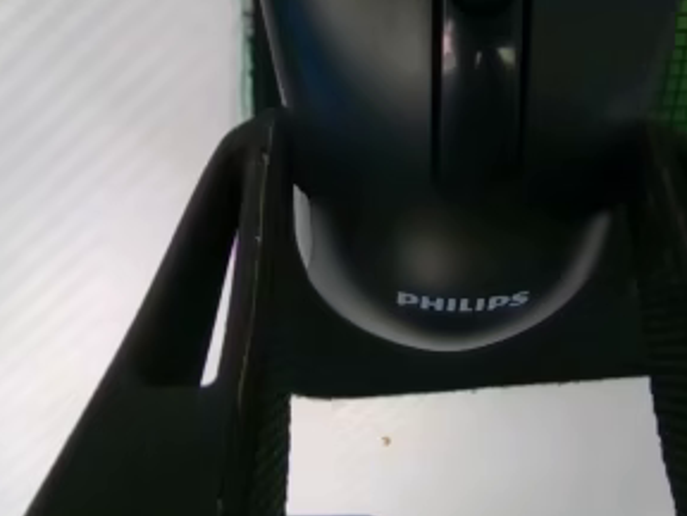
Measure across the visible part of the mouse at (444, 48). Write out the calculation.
Real size ≈ 5.7 cm
Edges: (270, 48), (671, 48)
Size in the image = 671 - 270 = 401 px
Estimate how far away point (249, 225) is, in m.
0.099
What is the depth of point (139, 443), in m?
0.075
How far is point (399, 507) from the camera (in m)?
0.221
